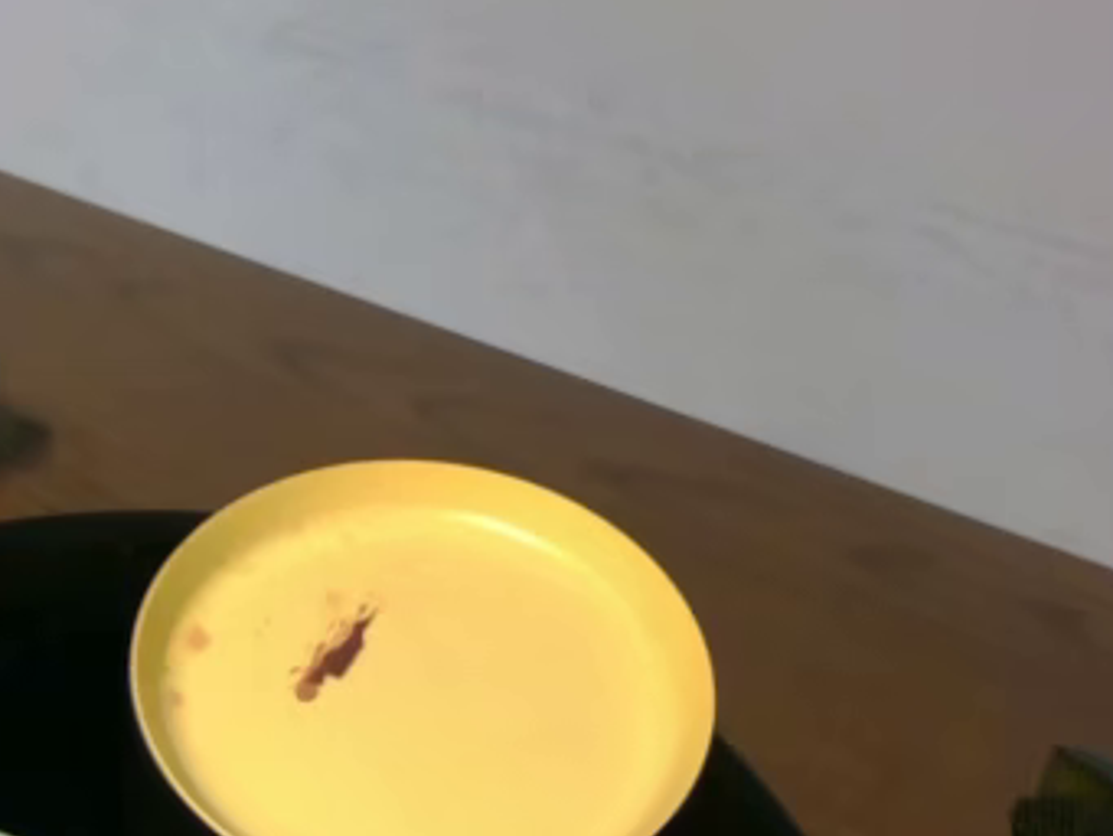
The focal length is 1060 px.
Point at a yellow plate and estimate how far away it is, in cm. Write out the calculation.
Location: (429, 680)
Edge pixels: (135, 685), (709, 685)
Size in the image = 709 - 135 = 574 px
Actual size ≈ 18.2 cm
Distance = focal length × actual size / size in the image = 1060 × 18.2 / 574 = 33.6 cm
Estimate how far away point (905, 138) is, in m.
0.53
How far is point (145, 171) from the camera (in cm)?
70.1
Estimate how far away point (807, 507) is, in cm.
56.4
